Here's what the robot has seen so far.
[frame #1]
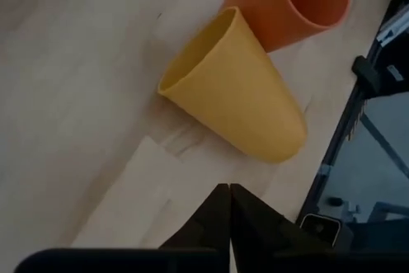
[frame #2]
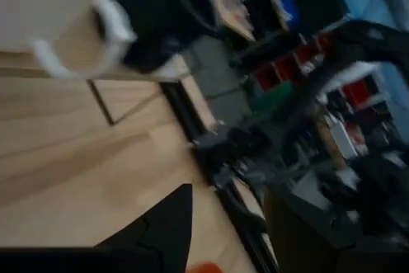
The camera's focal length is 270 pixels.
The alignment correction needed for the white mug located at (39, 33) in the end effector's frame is 4.3 inches left and 2.7 inches up.
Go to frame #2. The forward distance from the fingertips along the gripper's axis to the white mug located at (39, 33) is 2.8 inches.
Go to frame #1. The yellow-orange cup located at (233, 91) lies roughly 3.8 inches from the fingertips.
